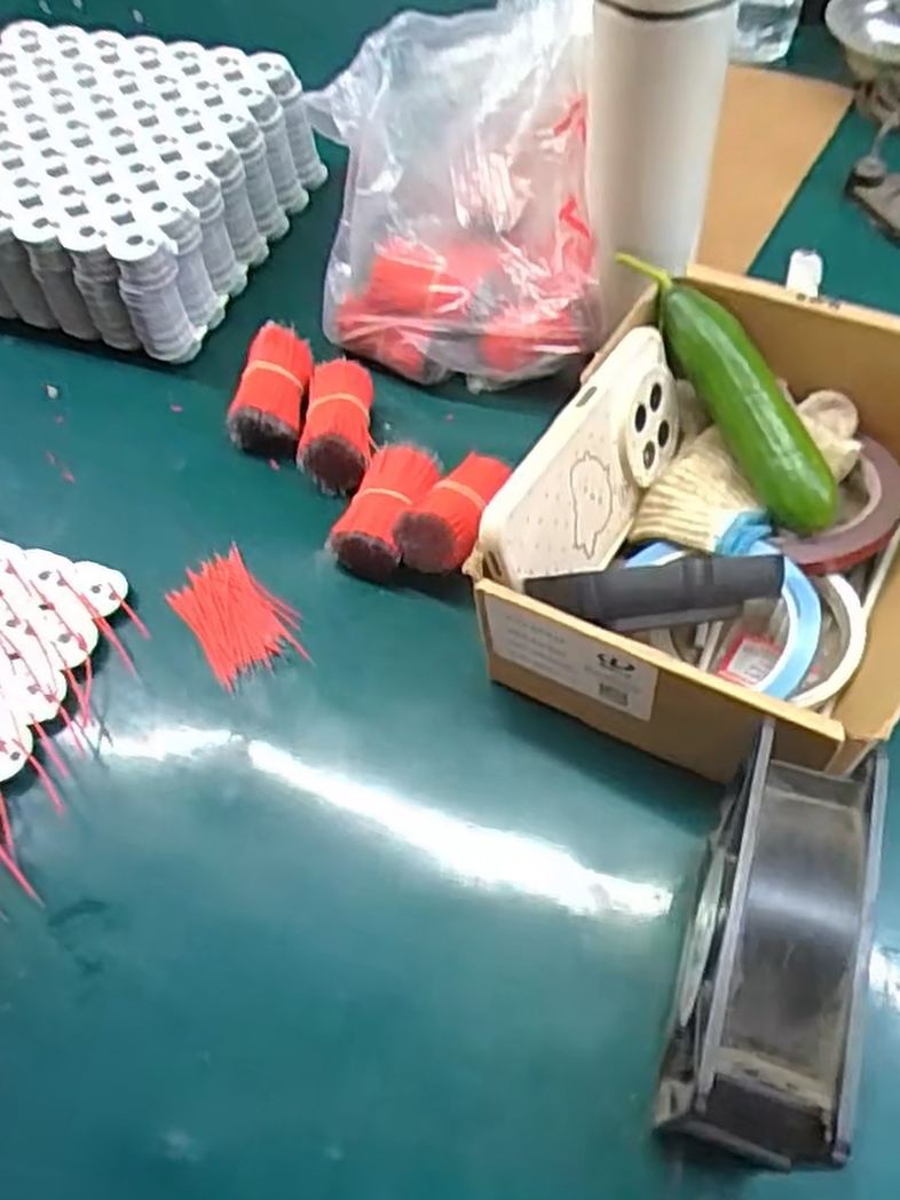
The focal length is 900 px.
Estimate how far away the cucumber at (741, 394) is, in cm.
44.2
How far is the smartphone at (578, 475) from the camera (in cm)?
42.5
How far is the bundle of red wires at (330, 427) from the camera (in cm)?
50.7
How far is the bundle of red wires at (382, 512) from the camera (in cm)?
47.3
